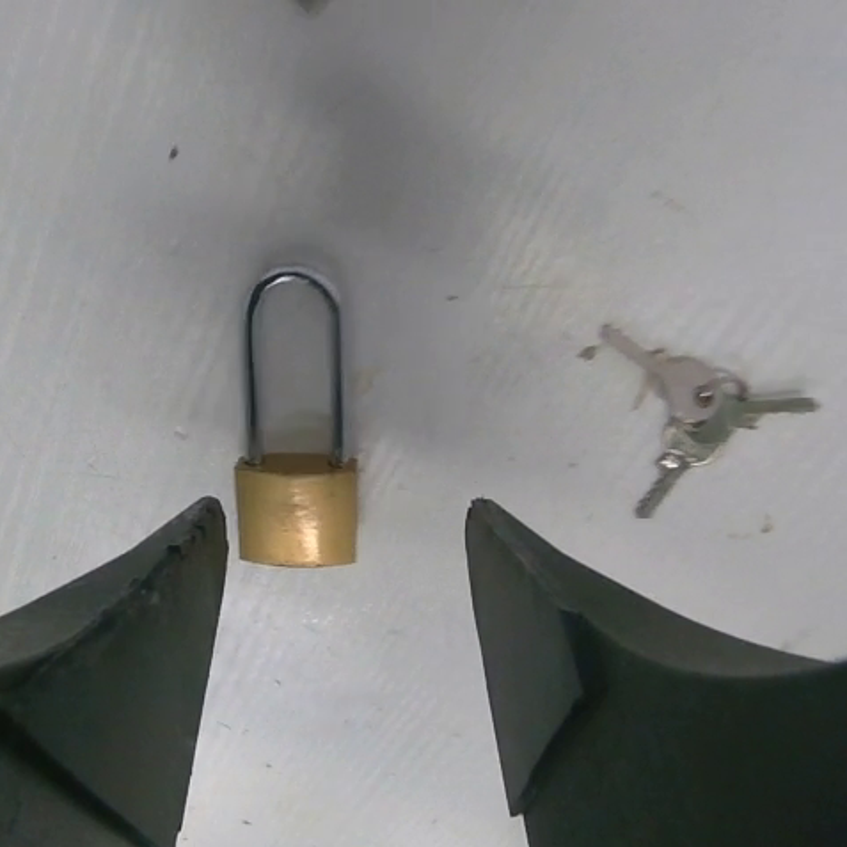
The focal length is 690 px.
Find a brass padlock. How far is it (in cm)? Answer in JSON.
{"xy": [299, 498], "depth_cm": 16.7}
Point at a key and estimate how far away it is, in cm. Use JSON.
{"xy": [689, 382], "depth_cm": 16.2}
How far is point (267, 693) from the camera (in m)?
0.209
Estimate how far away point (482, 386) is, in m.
0.166
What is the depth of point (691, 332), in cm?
16.0
